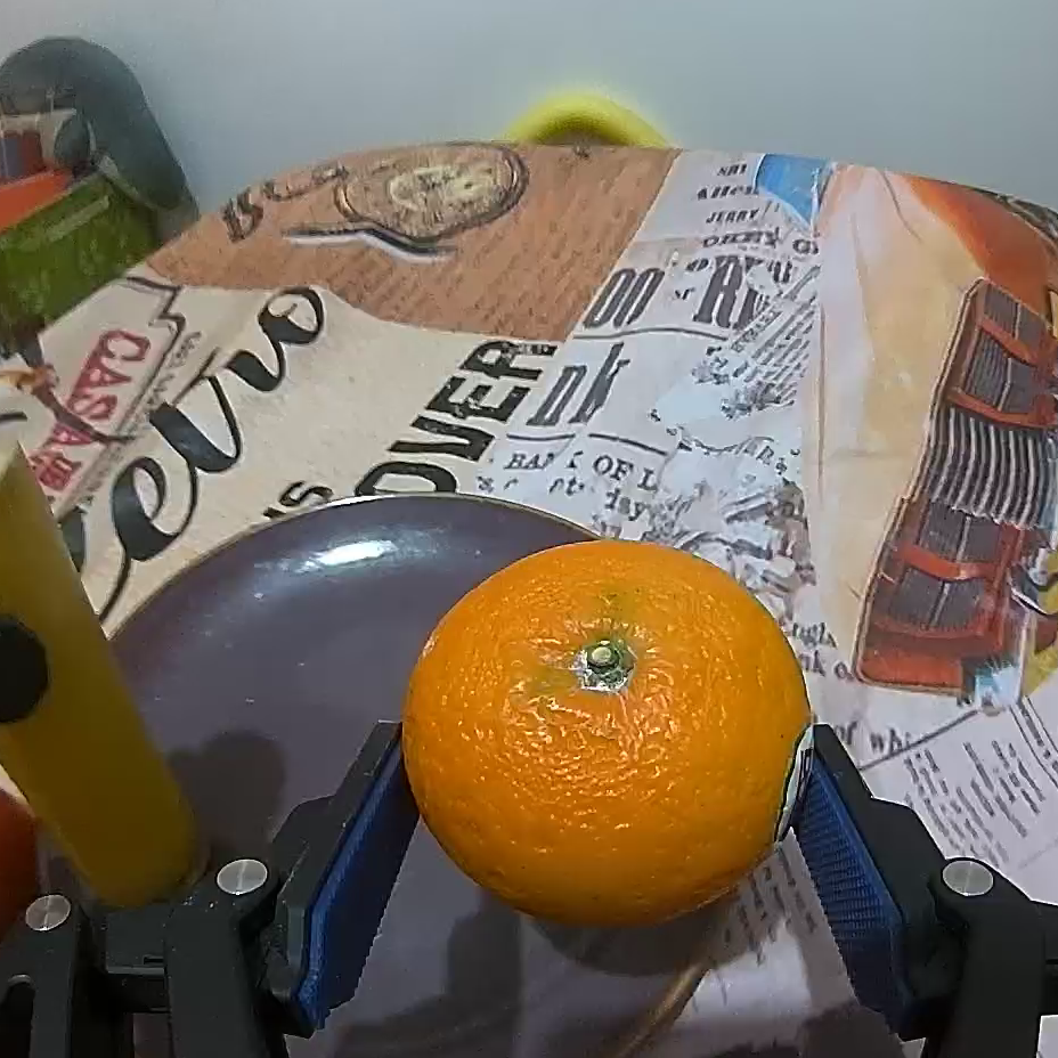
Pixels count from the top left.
### Does the orange near (609, 708) surpass 0.92 inches in width? Answer yes or no.
Yes.

### Of the dark purple plate and the newspaper-print cloth, which sits deeper in the scene? Reply in plain English.
Looks like the newspaper-print cloth.

### Estimate the camera's range to the orange near (609, 708). (Unit: inches) No need to be exact. Reply in plain English.
Approximately 3 inches.

